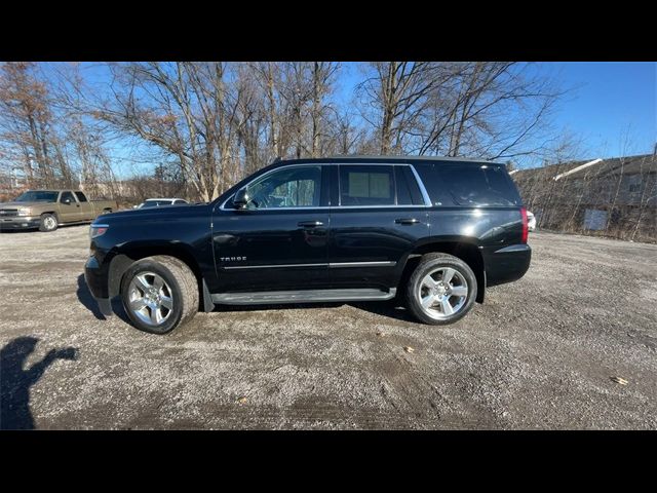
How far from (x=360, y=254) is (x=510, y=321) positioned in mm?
2189

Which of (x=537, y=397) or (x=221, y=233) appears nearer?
(x=537, y=397)

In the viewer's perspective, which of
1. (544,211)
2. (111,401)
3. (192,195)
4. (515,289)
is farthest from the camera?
(192,195)

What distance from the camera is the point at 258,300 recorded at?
3059mm

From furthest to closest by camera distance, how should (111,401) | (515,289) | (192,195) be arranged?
(192,195), (515,289), (111,401)

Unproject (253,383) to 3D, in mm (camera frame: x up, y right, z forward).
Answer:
(-1188, -654, 2230)

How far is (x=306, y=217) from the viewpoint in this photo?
3.04m

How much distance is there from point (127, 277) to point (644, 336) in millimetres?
6140

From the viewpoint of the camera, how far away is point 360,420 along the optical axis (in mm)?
1862

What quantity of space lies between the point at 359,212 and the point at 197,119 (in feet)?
59.9

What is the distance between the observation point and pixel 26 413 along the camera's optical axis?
188 centimetres

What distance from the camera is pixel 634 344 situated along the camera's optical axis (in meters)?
2.89

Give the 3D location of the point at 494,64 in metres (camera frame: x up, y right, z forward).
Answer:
(7.53, 6.85, 10.62)

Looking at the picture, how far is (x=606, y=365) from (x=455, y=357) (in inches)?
56.6

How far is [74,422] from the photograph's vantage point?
182 cm

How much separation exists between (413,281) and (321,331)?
4.20 feet

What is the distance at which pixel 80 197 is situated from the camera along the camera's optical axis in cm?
1233

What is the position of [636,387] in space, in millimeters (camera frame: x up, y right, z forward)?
(-1218, 2663, 2221)

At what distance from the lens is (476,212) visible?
3.21 m

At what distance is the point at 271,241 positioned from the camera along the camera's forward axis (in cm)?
300

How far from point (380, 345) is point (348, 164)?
2.18 m

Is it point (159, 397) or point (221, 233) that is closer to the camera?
point (159, 397)

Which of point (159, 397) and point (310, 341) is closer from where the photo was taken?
point (159, 397)
